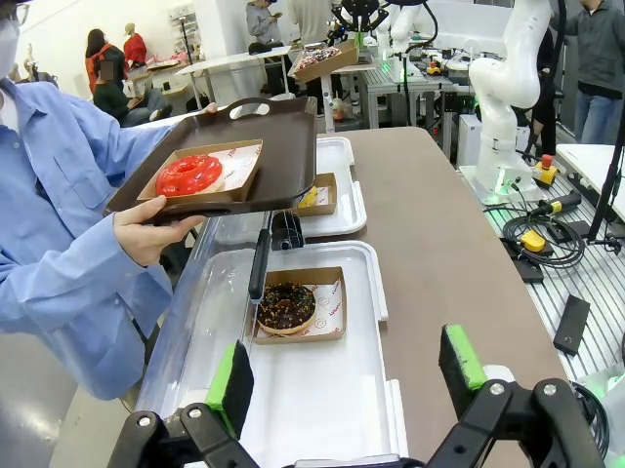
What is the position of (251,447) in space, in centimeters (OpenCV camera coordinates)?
(-7.3, 25.1, 37.1)

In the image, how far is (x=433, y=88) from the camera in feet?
7.240

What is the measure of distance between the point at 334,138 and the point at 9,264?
87.4 centimetres

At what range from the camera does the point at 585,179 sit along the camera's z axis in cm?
89.5

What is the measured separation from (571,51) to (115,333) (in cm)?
415.8

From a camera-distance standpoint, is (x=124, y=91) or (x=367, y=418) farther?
(x=124, y=91)

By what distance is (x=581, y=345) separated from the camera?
538 millimetres

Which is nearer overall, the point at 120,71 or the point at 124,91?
the point at 120,71

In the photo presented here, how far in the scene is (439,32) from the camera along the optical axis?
220.3 centimetres

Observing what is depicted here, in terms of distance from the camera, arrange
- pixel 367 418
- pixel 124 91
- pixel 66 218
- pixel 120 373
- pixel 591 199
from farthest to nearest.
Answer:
pixel 124 91, pixel 591 199, pixel 120 373, pixel 66 218, pixel 367 418

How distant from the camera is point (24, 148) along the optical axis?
1.278 ft

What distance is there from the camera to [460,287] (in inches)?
21.20

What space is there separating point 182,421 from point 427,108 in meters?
2.858

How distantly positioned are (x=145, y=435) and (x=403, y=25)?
278.9cm

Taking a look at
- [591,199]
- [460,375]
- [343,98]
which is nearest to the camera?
[460,375]

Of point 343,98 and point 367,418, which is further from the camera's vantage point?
point 343,98

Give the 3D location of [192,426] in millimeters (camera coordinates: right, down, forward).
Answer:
(-34, 53, 87)

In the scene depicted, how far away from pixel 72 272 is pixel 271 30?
12.419 feet

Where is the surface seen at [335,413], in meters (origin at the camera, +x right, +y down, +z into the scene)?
(0.029, 0.214, 0.396)

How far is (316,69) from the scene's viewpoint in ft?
2.222

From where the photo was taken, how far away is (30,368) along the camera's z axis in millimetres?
1485

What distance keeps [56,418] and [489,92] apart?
7.226 ft

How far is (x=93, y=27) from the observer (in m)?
3.461
